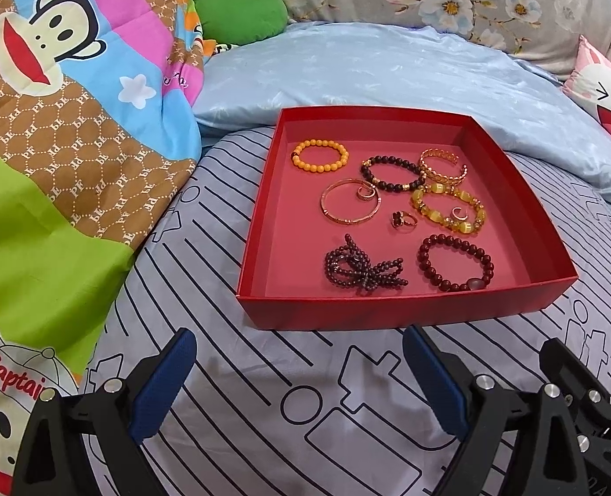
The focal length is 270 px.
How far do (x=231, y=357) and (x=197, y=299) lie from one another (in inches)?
2.22

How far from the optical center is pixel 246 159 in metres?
0.307

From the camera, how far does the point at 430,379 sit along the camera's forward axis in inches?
3.16

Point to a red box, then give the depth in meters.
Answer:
[385,312], 0.146 meters

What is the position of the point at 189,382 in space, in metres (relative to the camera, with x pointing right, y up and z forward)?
(-0.079, -0.092, 0.156)

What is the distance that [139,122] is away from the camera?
277 mm

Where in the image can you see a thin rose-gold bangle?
[350,203]

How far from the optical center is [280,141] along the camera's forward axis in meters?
0.268

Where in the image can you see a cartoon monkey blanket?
(34, 119)

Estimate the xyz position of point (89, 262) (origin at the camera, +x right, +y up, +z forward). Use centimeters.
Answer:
(-19.7, -1.3, 19.0)

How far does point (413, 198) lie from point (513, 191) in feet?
0.355

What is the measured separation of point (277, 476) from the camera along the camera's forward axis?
0.118 metres

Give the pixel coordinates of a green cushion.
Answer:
(240,14)

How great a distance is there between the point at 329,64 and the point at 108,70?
38.0 cm

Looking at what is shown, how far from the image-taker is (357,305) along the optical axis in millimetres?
138

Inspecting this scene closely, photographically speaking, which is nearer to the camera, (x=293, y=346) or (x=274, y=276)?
(x=293, y=346)

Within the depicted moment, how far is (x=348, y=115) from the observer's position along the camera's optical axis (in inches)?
11.17

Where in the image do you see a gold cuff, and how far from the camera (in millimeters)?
[444, 167], 271 millimeters

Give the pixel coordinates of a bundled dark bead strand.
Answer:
(363, 268)

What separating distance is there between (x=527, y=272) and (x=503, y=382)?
10.4cm

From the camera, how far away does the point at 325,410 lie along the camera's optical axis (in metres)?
0.143

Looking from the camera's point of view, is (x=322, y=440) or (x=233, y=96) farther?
(x=233, y=96)

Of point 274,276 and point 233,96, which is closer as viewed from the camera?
point 274,276
